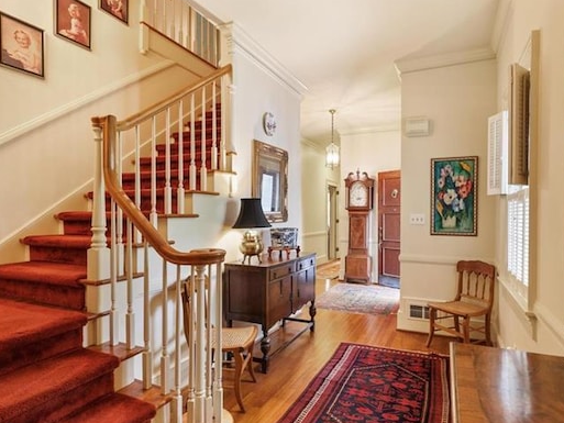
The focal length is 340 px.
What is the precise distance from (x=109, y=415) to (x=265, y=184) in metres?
2.54

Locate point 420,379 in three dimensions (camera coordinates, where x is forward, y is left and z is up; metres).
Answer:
(2.63, -1.11, -1.34)

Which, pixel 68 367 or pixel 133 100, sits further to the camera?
pixel 133 100

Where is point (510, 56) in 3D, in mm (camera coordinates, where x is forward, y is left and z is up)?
(2533, -1770, 1197)

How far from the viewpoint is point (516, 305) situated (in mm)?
2107

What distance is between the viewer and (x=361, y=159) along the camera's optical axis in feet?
21.3

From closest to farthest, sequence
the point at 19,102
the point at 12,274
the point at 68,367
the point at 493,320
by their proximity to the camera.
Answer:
the point at 68,367 → the point at 12,274 → the point at 19,102 → the point at 493,320

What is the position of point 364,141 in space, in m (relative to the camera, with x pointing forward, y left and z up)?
(6.48, -1.61, 1.36)

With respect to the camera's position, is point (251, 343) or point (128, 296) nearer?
point (128, 296)

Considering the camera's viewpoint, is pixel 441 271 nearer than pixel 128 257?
No

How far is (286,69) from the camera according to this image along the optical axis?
393cm

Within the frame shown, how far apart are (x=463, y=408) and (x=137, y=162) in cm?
207

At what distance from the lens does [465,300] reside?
345 centimetres

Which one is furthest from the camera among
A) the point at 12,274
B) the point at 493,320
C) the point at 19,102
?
the point at 493,320

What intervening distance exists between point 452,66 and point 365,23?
1252 mm

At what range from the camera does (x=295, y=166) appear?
175 inches

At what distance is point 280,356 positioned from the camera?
314cm

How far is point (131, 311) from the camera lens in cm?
195

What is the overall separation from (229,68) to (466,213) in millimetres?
2829

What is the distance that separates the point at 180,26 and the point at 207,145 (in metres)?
1.83

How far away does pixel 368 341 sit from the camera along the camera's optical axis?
3480 millimetres

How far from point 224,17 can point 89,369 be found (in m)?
2.85

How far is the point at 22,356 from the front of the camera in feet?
5.57
